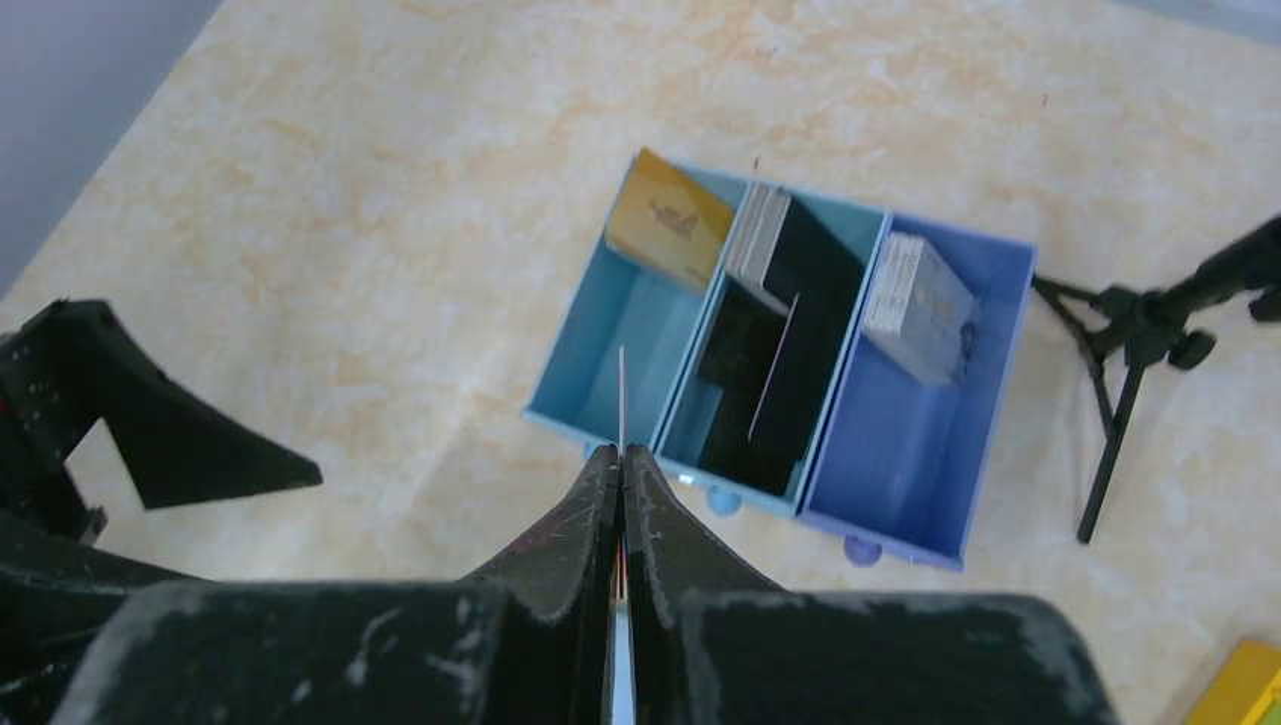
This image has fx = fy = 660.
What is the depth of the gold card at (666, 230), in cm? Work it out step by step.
Real span: about 5.8 cm
Opposite edges: (649, 266), (692, 178)
Span in the image = sqrt((692 - 649)^2 + (266 - 178)^2) = 98 px
Depth = focal length * real span / span in the image = 660 * 5.8 / 98 = 39.1 cm
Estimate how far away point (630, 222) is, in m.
0.36
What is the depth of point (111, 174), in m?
0.55
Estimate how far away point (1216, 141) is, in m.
0.39
